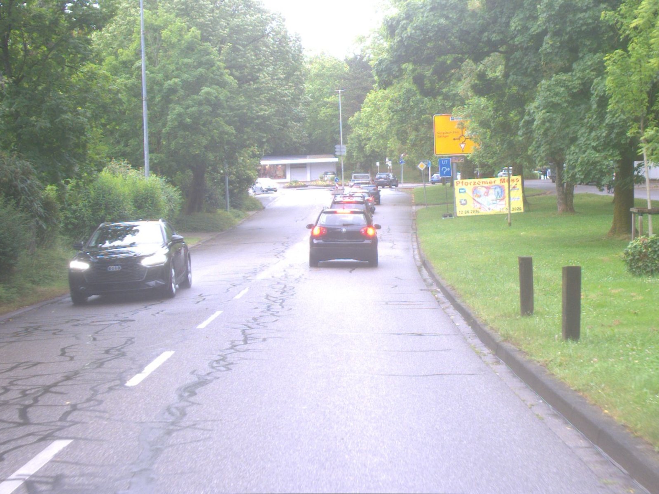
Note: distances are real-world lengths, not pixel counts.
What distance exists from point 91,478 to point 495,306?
11.4 metres

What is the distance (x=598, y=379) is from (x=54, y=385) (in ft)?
16.0

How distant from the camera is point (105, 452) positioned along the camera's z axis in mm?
8946

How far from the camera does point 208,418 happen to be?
1049cm

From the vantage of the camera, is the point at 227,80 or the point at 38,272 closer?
the point at 38,272

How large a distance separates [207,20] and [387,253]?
3053cm

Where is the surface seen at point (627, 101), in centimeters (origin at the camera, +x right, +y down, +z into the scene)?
(659, -321, 3121)

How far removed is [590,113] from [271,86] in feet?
93.4

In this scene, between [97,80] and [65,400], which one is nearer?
[65,400]

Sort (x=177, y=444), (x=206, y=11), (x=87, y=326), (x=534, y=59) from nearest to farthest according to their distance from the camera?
(x=177, y=444), (x=87, y=326), (x=534, y=59), (x=206, y=11)

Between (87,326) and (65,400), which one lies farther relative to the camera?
(87,326)

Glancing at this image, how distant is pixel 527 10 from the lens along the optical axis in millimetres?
41385

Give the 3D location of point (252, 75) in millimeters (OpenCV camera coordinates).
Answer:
(-3674, -8176, 67483)

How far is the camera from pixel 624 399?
10.1 meters

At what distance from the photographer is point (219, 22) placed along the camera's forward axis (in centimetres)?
6295

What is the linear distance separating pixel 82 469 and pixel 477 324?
10.6 m

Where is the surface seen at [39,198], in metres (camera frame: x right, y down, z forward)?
(-5.70, -0.96, 27.76)

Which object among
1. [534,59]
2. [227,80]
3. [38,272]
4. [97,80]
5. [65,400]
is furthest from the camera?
[227,80]

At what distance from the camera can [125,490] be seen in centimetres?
779

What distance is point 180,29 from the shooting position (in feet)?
186

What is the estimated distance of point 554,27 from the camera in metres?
39.7

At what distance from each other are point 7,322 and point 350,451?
13.7 meters

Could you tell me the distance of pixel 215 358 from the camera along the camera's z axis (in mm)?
14671
